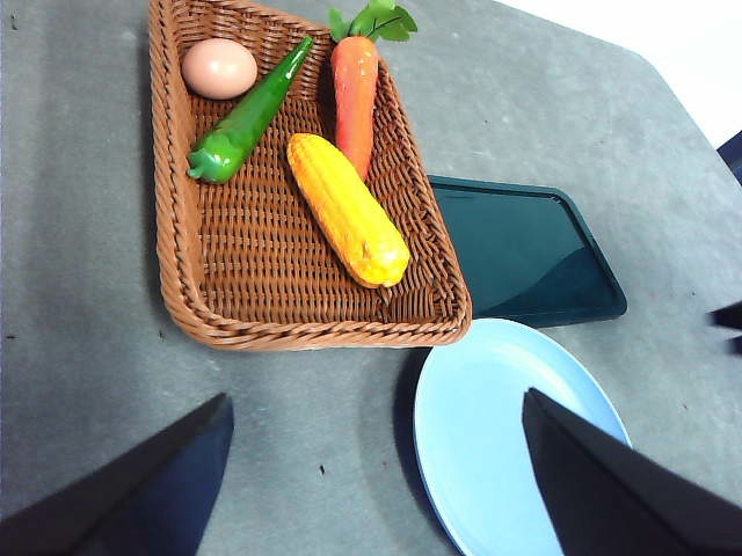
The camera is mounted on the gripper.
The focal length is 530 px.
Out of the flat black tray at pixel [522, 249] and the orange carrot, which is farther from where the gripper's fingertips are? flat black tray
Name the object, the yellow corn or the pinkish egg, that is farther from the gripper's fingertips. pinkish egg
If you compare how far the green pepper and the brown wicker basket at pixel [313, 336] are from the gripper's fingertips, which one is farther? green pepper
